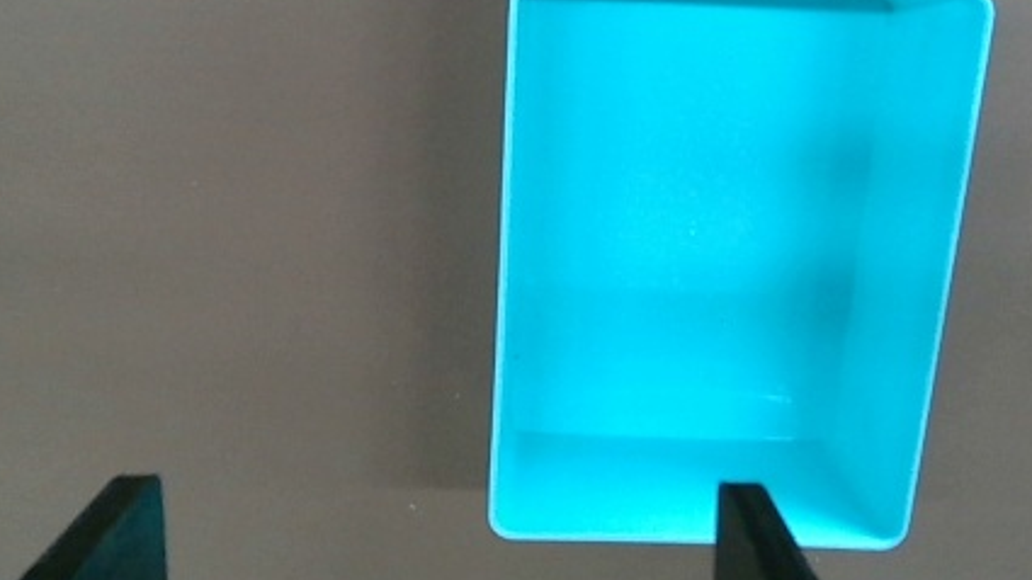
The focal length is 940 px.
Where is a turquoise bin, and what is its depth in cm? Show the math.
Location: (739, 151)
Opposite edges: (503, 250), (949, 271)
Apparent size = sqrt((949 - 503)**2 + (271 - 250)**2) = 446 px
Real size ~ 25.7 cm
Depth = focal length * real size / apparent size = 940 * 25.7 / 446 = 54.2 cm
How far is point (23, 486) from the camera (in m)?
0.633
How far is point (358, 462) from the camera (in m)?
0.629
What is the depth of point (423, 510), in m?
0.638
